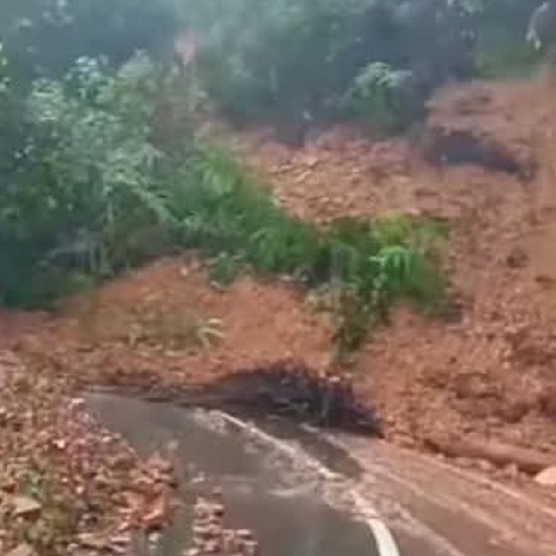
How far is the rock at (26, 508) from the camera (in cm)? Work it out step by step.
Edge pixels: (11, 507), (41, 507)
Actual size ≈ 17.3 cm
Size in pixels = 41 − 11 = 30 px
Focal length ≈ 1360 px
Depth = focal length × actual size ÷ size in pixels = 1360 × 17.3 ÷ 30 = 784.3 cm
